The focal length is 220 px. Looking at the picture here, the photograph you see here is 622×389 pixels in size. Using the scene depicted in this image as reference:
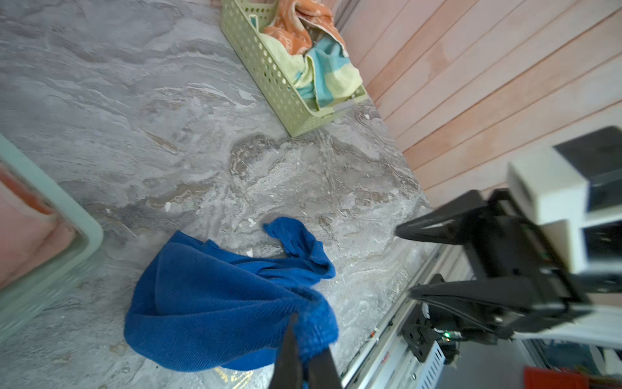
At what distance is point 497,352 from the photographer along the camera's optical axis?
1.834 ft

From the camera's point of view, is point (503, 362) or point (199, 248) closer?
point (199, 248)

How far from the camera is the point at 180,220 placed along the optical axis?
0.992 feet

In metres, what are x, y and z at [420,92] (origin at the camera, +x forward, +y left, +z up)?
(0.637, -0.340, 0.292)

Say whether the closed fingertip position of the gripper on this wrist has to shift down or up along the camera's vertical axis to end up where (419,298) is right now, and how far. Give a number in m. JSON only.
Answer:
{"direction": "down", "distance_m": 0.029}

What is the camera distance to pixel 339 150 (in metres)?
0.519

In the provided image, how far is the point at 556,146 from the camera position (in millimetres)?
124

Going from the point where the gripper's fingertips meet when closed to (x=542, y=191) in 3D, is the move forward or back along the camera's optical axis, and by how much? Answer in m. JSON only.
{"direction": "forward", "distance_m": 0.023}

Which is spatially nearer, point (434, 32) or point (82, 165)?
point (82, 165)

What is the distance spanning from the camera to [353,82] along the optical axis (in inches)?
19.63

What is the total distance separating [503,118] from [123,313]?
81.2 cm

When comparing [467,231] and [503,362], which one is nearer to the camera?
[467,231]

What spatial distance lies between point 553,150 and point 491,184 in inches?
23.66

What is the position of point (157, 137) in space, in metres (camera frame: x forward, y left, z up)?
(0.323, 0.219, 0.086)

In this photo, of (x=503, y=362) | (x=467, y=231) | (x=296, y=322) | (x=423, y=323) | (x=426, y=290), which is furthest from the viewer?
(x=503, y=362)

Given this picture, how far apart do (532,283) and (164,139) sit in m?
0.433

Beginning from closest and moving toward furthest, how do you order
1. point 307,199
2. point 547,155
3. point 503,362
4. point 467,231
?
point 547,155
point 467,231
point 307,199
point 503,362

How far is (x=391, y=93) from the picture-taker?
2.272 ft

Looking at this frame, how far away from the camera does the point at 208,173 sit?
0.344 metres

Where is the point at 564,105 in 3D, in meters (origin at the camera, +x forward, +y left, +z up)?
(0.466, -0.555, 0.188)

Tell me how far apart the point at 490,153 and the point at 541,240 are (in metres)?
0.529

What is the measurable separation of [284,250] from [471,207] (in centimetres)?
25.8

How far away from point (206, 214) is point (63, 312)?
168 millimetres

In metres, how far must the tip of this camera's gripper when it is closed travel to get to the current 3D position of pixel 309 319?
0.012

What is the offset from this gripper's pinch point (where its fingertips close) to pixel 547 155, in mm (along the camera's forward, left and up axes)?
(30, -139, 75)

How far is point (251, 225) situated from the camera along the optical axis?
351 mm

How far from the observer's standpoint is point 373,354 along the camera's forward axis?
15.12 inches
